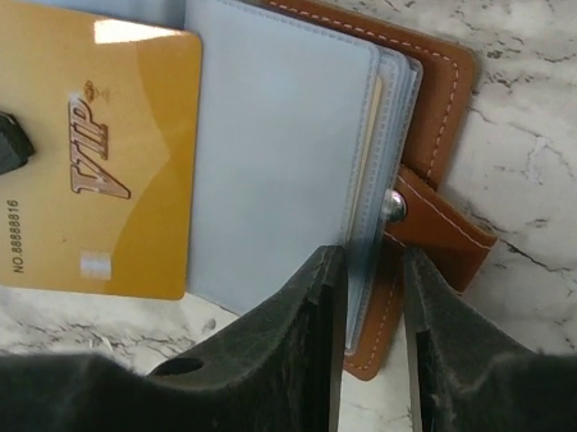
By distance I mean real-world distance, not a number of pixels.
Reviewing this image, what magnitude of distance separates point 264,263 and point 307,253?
0.02 metres

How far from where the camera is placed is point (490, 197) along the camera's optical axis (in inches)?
5.27

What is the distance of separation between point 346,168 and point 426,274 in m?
0.04

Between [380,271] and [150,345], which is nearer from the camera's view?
[380,271]

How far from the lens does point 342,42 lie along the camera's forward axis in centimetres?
12.7

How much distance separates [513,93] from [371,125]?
0.113 feet

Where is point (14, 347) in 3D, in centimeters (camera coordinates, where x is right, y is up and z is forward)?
(-12.0, -5.8, 27.8)

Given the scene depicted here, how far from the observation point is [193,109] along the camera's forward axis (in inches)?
6.05

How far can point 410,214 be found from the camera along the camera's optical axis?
0.14m

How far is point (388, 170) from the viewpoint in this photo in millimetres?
137

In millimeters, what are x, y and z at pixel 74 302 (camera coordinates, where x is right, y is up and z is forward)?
(-83, -34, 241)

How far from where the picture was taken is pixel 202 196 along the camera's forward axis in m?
0.17

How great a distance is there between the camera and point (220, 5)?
139mm

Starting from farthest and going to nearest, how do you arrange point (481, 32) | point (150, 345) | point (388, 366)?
point (150, 345)
point (388, 366)
point (481, 32)

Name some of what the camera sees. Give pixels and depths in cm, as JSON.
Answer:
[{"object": "VIP card", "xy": [85, 184], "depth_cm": 16.8}]

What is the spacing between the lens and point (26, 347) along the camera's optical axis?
27.2 centimetres

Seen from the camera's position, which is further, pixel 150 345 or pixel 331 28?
pixel 150 345

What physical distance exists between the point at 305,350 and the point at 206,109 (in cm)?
8.5
